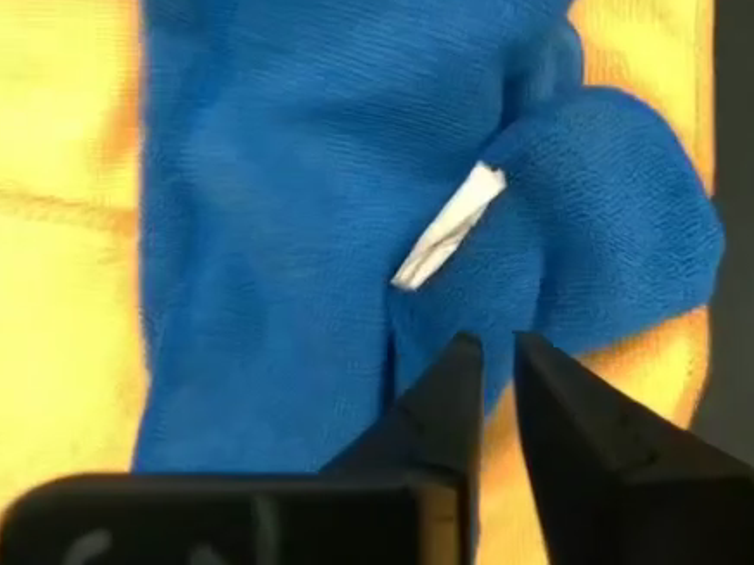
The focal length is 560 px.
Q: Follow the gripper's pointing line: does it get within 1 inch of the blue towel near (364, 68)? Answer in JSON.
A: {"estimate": false}
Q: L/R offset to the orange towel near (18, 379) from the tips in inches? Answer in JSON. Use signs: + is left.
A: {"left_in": 4.9}
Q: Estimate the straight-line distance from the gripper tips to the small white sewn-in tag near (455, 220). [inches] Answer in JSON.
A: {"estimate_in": 1.8}
